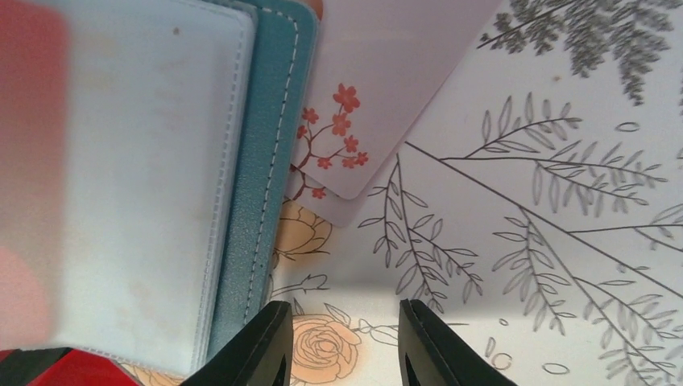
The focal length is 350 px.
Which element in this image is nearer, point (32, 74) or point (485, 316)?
point (32, 74)

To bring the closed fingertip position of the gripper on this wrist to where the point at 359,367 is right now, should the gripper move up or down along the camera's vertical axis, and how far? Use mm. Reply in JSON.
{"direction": "down", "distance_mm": 19}

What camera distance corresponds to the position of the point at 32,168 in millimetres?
83

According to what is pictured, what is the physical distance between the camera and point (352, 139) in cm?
8.3

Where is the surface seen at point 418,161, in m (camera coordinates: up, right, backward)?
(0.009, 0.019, -0.086)

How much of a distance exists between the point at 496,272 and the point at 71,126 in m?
0.113

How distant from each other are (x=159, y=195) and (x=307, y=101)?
0.141 feet

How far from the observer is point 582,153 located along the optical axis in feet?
0.274

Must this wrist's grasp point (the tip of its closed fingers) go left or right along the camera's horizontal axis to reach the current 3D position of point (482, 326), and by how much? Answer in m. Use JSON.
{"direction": "right", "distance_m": 0.038}

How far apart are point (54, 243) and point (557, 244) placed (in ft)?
0.433

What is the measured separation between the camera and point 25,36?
76 mm

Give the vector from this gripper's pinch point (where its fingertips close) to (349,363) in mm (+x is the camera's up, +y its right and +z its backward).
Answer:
(-17, 0, -10)

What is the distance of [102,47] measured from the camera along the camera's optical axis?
7.5 centimetres

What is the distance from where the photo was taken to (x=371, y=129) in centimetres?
8.2

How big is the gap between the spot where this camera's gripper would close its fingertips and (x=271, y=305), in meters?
0.022

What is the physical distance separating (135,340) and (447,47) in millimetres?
113

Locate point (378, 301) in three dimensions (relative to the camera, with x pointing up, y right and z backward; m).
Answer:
(-0.030, 0.010, -0.098)

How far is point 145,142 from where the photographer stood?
0.268 ft

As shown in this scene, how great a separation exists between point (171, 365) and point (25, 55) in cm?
8.7

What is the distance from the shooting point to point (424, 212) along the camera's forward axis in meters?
0.090

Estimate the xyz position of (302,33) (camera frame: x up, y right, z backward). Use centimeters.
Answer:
(3.5, -0.9, -7.5)

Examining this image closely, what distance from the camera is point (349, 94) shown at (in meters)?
0.080

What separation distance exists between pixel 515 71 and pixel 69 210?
114 millimetres
